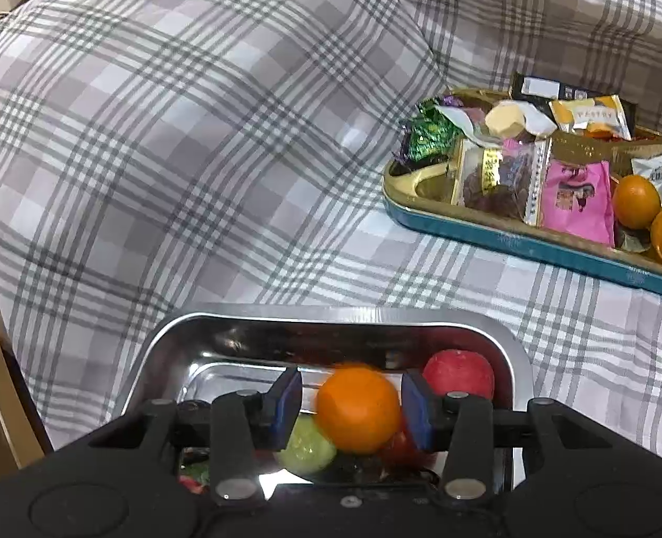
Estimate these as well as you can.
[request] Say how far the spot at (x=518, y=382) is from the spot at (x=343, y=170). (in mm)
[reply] roughly 235 mm
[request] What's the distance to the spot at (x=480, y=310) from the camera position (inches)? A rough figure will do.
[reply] roughly 10 in
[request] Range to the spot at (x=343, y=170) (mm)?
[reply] roughly 341 mm
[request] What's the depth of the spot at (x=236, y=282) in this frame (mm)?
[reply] roughly 315 mm
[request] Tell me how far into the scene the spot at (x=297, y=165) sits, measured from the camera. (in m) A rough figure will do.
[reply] roughly 0.32 m
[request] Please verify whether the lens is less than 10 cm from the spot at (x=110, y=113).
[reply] no
